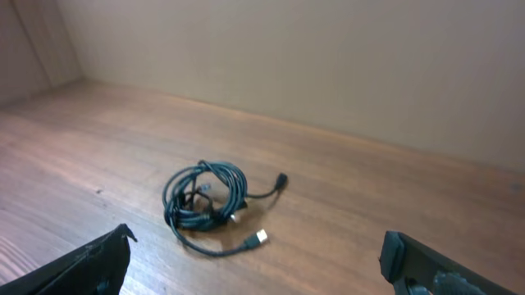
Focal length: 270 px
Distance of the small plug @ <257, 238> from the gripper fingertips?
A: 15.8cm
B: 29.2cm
B
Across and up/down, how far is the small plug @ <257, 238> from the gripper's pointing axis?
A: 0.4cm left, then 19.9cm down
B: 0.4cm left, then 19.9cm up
A
